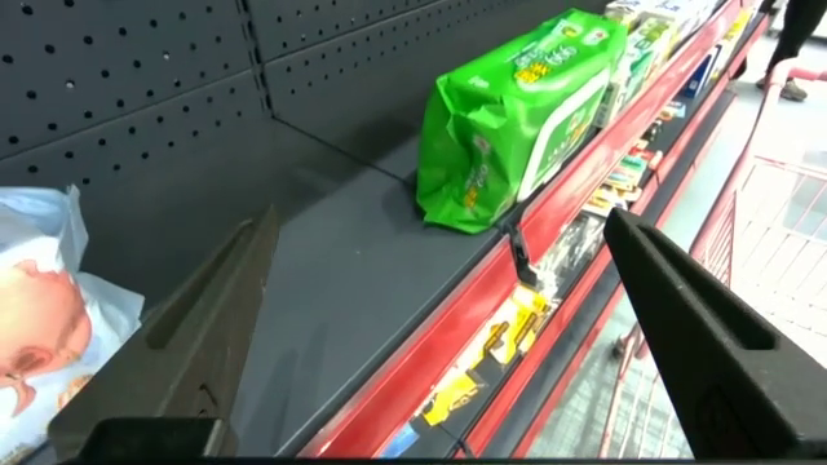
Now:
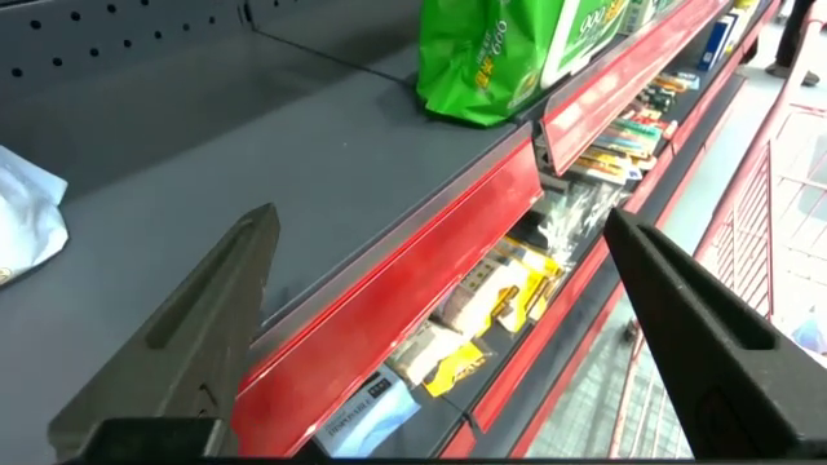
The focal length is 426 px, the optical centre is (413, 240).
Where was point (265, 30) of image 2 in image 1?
[283, 117]
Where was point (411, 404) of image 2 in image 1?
[410, 435]
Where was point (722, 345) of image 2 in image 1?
on the gripper
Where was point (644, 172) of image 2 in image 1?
[629, 203]
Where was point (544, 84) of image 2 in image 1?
[520, 199]
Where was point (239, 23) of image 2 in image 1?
[261, 112]
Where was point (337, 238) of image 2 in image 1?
[357, 346]
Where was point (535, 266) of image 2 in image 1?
[524, 302]
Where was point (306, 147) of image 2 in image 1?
[328, 254]
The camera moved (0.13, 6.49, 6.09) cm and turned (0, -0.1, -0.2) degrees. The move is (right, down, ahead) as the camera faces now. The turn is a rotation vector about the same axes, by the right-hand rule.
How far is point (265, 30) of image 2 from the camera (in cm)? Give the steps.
Same point in image 1: (283, 117)
Lens distortion: small
With the camera's turn undone = (283, 117) rotated by (0, 0.1, 0.2) degrees = (284, 117)
Shift in y = 117 - 30 = 87 px
Pixels from centre = 117 - 240 = -123 px
Depth = (focal length * move down - pixels from centre * move ahead) / shift = (426 * 6.49 - (-123) * 6.09) / 87 = (2764.74 - (-749.07)) / 87 = 3513.81 / 87 = 40.4 cm
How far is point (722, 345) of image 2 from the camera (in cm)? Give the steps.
Same point in image 1: it moves with the camera, so can't triangulate
Depth by eye ≈ 8.0 cm
